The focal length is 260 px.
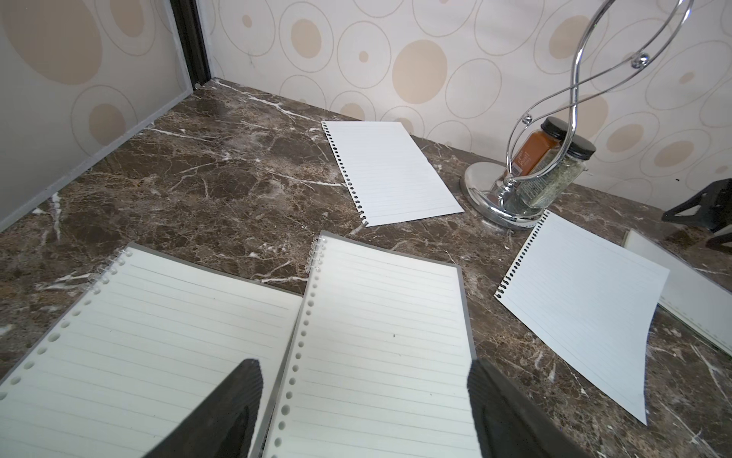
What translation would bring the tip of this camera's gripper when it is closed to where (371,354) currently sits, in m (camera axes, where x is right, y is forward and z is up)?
(0.008, 0.150, -0.062)

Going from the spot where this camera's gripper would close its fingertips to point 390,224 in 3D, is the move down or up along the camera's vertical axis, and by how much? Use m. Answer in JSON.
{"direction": "up", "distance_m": 0.055}

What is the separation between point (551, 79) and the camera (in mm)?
480

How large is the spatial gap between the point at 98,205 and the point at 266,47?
15.27 inches

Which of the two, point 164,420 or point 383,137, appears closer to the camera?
point 164,420

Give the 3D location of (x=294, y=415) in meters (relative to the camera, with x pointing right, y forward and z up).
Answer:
(-0.055, 0.204, -0.139)

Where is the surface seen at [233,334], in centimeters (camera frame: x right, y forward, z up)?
(-11.7, 23.2, -9.0)

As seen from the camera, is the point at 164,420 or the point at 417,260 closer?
the point at 164,420

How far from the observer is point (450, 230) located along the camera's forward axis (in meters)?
0.383

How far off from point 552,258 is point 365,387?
0.343 meters

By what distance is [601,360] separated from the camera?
299 mm

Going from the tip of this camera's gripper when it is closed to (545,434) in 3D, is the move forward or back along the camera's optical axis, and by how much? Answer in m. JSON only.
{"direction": "back", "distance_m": 0.033}

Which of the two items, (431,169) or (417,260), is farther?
(431,169)

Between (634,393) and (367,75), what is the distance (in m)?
0.588

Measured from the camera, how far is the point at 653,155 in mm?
542

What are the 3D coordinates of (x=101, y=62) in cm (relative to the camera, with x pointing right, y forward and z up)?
(-36.8, 36.0, 22.0)

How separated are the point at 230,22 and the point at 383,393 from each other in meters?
0.617

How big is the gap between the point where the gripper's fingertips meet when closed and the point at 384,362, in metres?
0.165

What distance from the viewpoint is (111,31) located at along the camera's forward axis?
363mm

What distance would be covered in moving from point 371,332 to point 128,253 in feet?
0.827

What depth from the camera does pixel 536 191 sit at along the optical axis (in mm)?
403

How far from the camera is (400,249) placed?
341mm

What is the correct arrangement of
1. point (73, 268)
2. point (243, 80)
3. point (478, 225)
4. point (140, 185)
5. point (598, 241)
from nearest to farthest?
1. point (73, 268)
2. point (140, 185)
3. point (478, 225)
4. point (598, 241)
5. point (243, 80)

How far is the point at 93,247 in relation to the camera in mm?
257

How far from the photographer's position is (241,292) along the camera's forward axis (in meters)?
0.257

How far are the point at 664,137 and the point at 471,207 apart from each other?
1.515 ft

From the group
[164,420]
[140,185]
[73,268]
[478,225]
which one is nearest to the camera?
[164,420]
